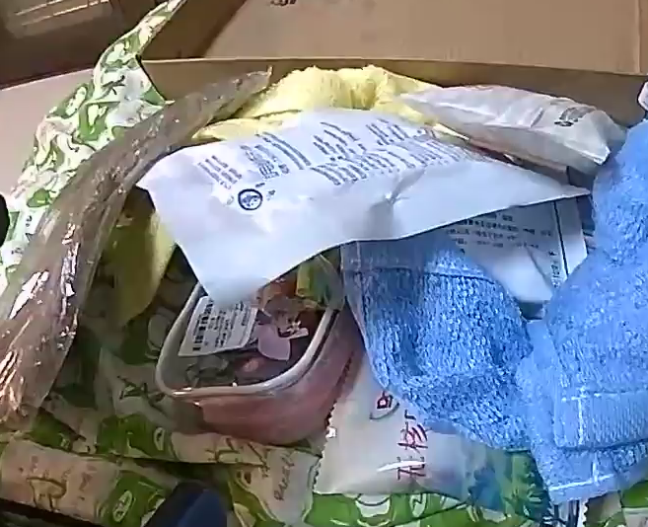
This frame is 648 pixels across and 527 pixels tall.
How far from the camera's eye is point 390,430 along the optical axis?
0.185 m

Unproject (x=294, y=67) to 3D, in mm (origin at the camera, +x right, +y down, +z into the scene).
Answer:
(-20, -107, 323)

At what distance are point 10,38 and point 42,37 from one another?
0.157 meters

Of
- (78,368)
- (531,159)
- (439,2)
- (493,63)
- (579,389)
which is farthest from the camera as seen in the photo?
(439,2)

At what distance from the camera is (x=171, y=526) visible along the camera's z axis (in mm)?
90

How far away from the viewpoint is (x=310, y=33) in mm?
383

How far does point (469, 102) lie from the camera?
0.638ft

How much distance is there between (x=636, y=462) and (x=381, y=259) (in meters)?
0.100

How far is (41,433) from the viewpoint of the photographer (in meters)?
0.219

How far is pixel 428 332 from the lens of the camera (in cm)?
18.8

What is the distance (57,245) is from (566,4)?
325mm

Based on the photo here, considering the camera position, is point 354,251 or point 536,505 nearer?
point 536,505

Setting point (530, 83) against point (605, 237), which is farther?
point (530, 83)

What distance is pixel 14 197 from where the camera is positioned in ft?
1.074

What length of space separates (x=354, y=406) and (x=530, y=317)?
66 millimetres

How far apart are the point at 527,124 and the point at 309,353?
0.100m

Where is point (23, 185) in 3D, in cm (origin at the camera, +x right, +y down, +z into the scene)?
(-18.8, -4.9, 33.8)

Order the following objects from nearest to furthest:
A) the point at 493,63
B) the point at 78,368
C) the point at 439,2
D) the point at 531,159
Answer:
the point at 531,159
the point at 78,368
the point at 493,63
the point at 439,2

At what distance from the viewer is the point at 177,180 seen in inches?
7.98

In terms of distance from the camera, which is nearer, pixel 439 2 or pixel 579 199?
pixel 579 199

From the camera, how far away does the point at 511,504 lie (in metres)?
0.167

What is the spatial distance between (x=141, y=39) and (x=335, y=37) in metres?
0.178

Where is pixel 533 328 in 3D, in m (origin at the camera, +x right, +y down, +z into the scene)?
(0.063, 0.019, 0.175)
